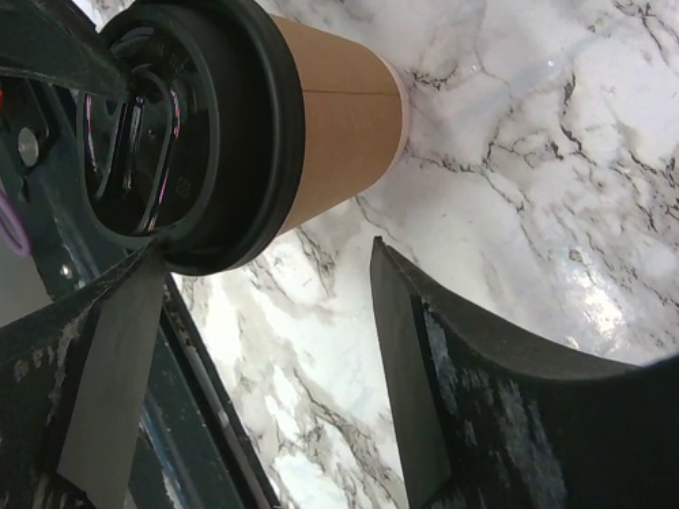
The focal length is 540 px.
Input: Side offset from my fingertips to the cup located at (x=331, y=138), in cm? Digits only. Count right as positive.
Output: 1.9
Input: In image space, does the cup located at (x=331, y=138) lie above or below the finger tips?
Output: above
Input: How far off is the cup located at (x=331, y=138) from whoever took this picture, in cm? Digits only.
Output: 15.8
